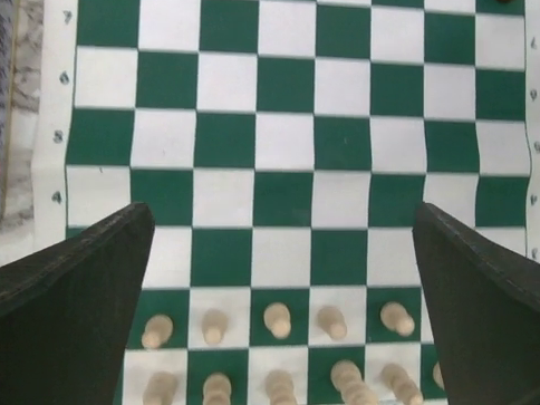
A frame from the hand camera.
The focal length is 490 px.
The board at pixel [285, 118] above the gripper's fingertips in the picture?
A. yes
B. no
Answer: A
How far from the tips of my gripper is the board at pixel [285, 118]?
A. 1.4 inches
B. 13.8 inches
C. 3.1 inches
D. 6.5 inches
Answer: D
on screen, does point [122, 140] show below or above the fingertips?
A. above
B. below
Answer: A
